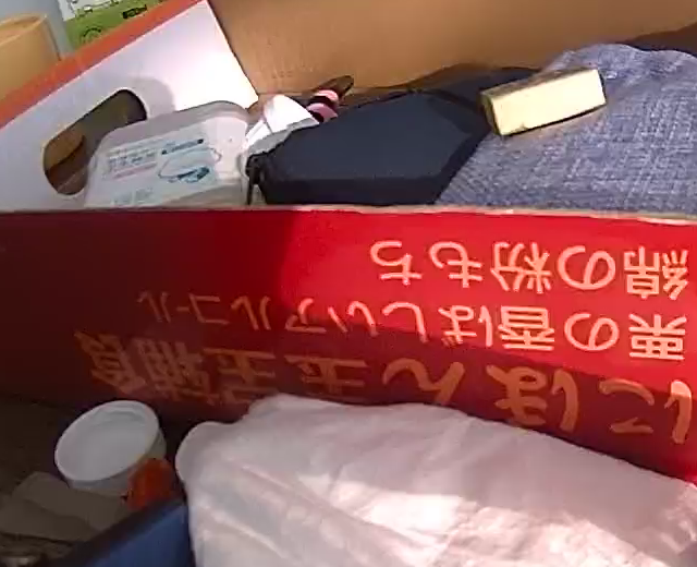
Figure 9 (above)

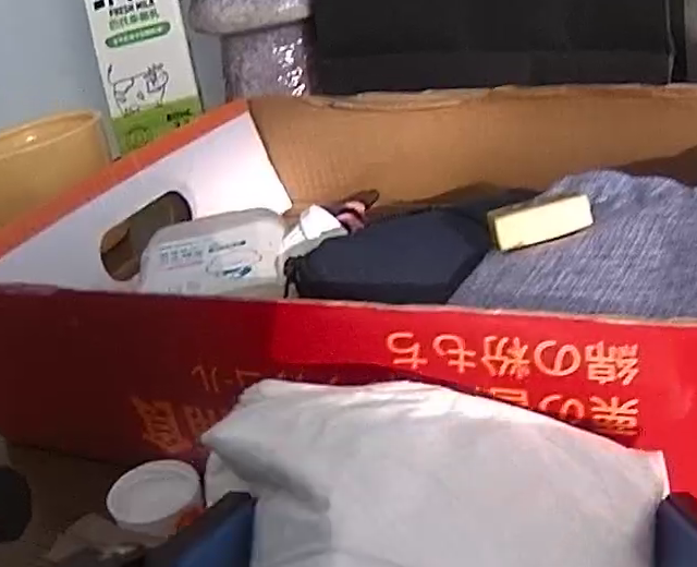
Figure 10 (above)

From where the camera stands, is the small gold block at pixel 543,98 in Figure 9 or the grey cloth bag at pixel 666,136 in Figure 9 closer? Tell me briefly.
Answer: The grey cloth bag, it seems.
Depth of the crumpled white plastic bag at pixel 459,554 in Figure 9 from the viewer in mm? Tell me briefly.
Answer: Maybe 124 mm.
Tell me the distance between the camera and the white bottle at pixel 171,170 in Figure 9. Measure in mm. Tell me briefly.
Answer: Depth: 256 mm.
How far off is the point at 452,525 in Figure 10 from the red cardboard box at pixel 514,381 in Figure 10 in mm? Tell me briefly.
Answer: The distance is about 62 mm.
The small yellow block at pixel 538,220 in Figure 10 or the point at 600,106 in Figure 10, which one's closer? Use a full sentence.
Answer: The small yellow block at pixel 538,220 in Figure 10 is nearer.
